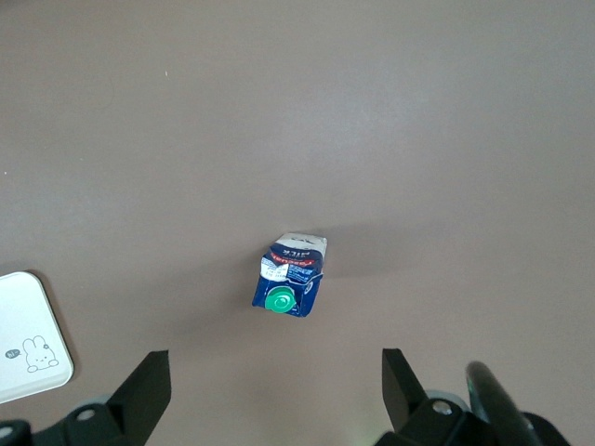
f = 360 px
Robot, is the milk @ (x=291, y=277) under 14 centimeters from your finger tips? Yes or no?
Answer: no
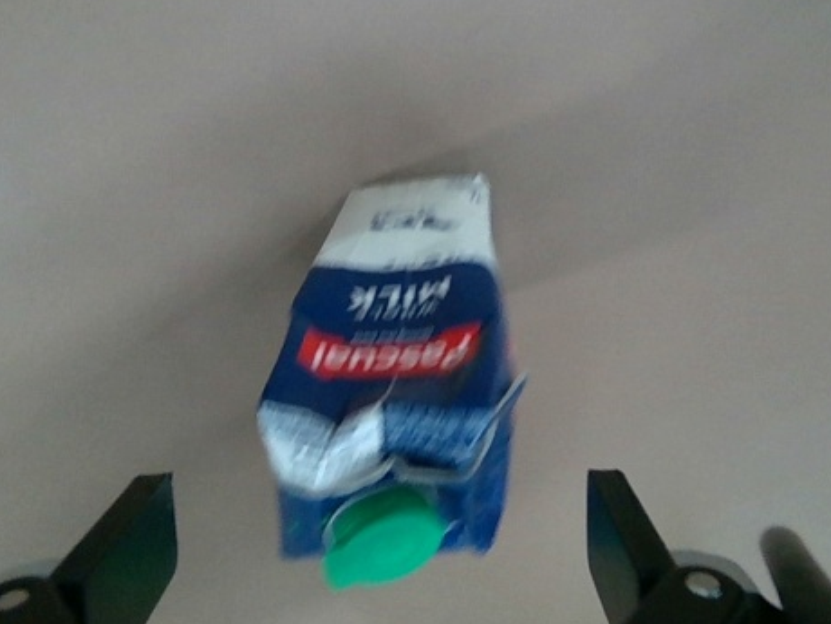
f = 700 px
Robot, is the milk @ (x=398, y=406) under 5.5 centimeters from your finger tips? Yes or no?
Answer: yes
